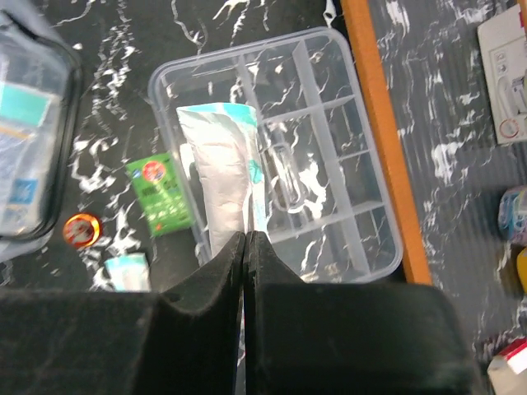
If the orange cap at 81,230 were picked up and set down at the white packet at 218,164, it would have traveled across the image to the right.
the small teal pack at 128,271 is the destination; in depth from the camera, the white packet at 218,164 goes farther
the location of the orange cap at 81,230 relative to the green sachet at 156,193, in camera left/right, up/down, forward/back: 6 cm to the left, 3 cm down and 1 cm forward
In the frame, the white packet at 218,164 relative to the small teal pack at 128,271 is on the right.
